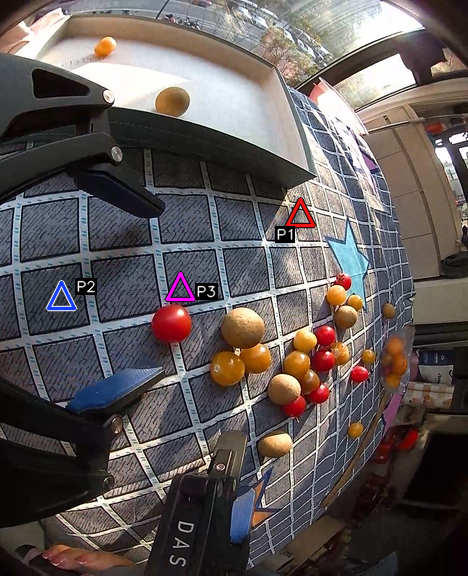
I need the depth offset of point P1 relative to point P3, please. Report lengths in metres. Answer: approx. 0.071 metres
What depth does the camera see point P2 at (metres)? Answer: approx. 0.095 metres
